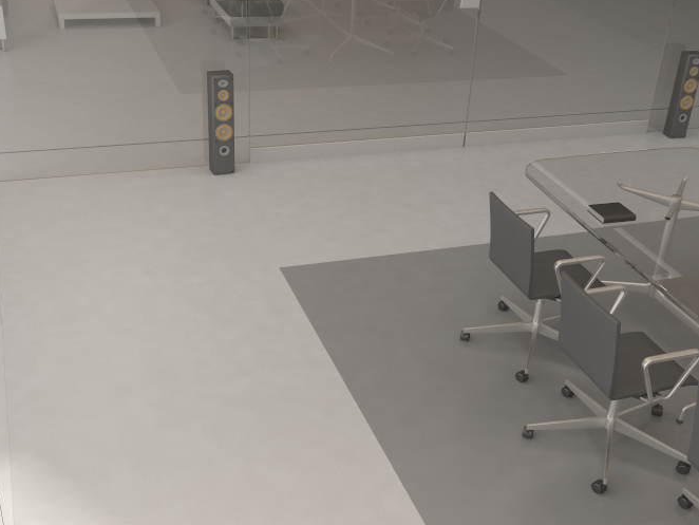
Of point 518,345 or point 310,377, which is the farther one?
point 518,345

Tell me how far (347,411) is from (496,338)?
103 centimetres

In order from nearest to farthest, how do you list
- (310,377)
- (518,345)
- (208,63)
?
(310,377) → (518,345) → (208,63)

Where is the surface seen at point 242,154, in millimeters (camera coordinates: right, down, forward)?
(-767, -771, 6792)

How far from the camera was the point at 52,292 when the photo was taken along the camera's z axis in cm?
511

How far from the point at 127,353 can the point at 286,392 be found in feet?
2.76

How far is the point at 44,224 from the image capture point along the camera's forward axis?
5.80m

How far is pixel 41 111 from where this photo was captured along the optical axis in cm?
619

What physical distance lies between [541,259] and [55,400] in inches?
97.0

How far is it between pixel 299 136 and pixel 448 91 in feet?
3.91

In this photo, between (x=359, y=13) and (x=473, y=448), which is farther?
(x=359, y=13)

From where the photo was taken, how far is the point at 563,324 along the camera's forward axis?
4003 mm

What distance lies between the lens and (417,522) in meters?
3.68

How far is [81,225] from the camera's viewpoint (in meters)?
5.82

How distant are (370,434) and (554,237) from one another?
241 cm

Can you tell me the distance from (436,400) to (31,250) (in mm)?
2611

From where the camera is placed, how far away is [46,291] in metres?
5.11

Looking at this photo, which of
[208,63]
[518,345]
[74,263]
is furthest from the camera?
[208,63]

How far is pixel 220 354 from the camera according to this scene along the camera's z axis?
4.66 metres

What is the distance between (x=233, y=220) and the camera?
599 centimetres

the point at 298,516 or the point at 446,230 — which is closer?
the point at 298,516

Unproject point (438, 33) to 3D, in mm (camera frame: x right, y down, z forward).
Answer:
(649, -1660, 6837)

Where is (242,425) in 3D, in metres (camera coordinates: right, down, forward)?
(-0.48, 0.73, 4.18)
